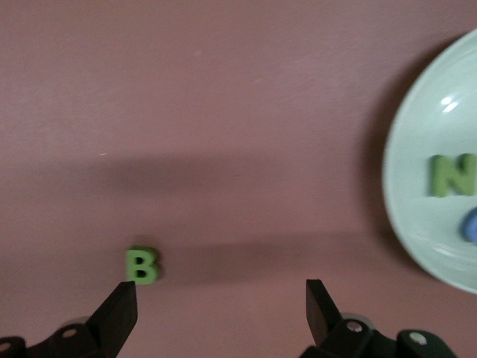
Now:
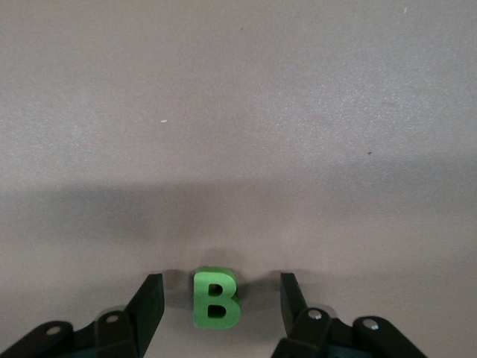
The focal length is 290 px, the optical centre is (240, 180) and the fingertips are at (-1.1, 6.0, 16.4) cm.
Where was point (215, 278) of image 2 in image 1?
[139, 253]
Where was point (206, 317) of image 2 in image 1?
[134, 277]
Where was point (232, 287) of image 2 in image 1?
[151, 259]
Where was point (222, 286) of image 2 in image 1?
[143, 259]
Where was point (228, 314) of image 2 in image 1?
[148, 275]
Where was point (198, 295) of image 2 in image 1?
[128, 264]
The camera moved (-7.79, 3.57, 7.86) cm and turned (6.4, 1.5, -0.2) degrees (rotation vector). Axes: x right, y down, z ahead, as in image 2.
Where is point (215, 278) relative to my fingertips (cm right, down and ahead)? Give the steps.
Same point in image 1: (139, 253)
Lens distortion: small
Without the rotation = (139, 253) rotated by (-6.4, -1.5, 0.2) degrees = (126, 289)
Disparity in x = 126 - 215 = -89 px
Pixels from centre = 126 - 240 = -114 px
Depth = (focal length * move right - pixels from centre * move ahead) / disparity = (290 * (-7.79) - (-114) * 7.86) / (-89) = (-2259.1 - (-896.04)) / (-89) = -1363.06 / (-89) = 15.3 cm
Right of the camera = (x - centre x) * depth / focal length = (215 - 240) * 15.3 / 290 = -1.3 cm
Down from the camera = (y - centre y) * depth / focal length = (278 - 180) * 15.3 / 290 = 5.2 cm
From the fingertips = (right, down, depth) - fingertips = (-1.3, 5.2, 15.3) - (-1.1, 6.0, 16.4) = (-0.2, -0.8, -1.1) cm
Between the fingers? yes
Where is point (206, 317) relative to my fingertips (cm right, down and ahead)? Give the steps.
Same point in image 1: (134, 277)
Lens distortion: small
Without the rotation = (134, 277) rotated by (-6.4, -1.5, 0.2) degrees = (120, 315)
Disparity in x = 120 - 206 = -86 px
Pixels from centre = 120 - 240 = -120 px
Depth = (focal length * move right - pixels from centre * move ahead) / disparity = (290 * (-7.79) - (-120) * 7.86) / (-86) = (-2259.1 - (-943.2)) / (-86) = -1315.9 / (-86) = 15.3 cm
Right of the camera = (x - centre x) * depth / focal length = (206 - 240) * 15.3 / 290 = -1.8 cm
Down from the camera = (y - centre y) * depth / focal length = (317 - 180) * 15.3 / 290 = 7.2 cm
From the fingertips = (right, down, depth) - fingertips = (-1.8, 7.2, 15.3) - (-1.1, 6.0, 16.4) = (-0.7, 1.2, -1.1) cm
Between the fingers? maybe
